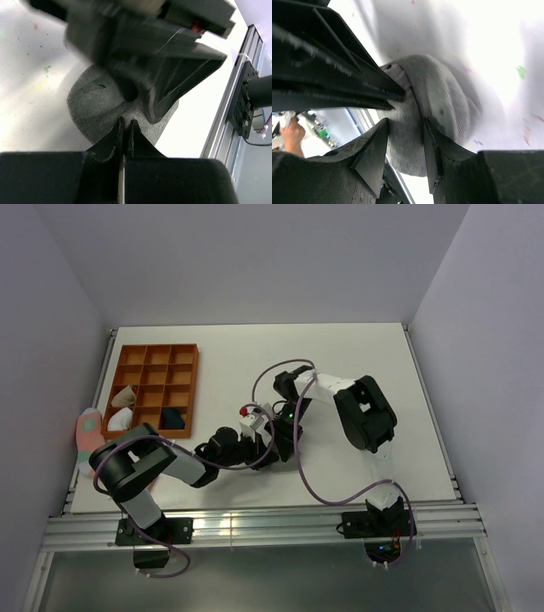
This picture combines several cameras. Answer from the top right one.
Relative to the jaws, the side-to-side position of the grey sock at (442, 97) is three centimetres to the right.
